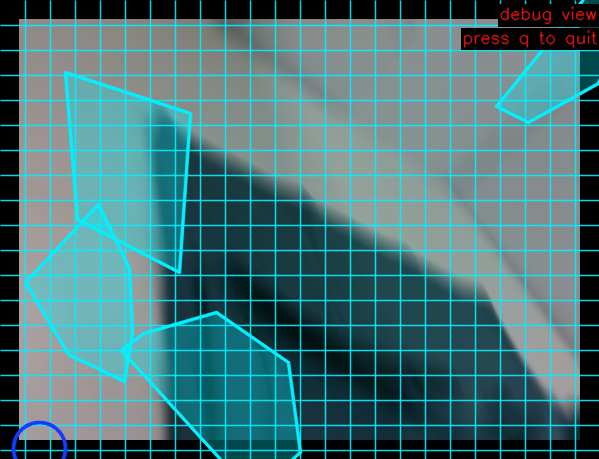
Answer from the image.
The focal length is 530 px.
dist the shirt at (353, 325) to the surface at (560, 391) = 16.2 inches
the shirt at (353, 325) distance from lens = 18.1 inches
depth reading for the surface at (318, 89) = 37.7 inches
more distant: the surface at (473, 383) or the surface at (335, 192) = The surface at (335, 192)
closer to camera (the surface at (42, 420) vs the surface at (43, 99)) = The surface at (42, 420)
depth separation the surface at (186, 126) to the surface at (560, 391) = 7.6 inches
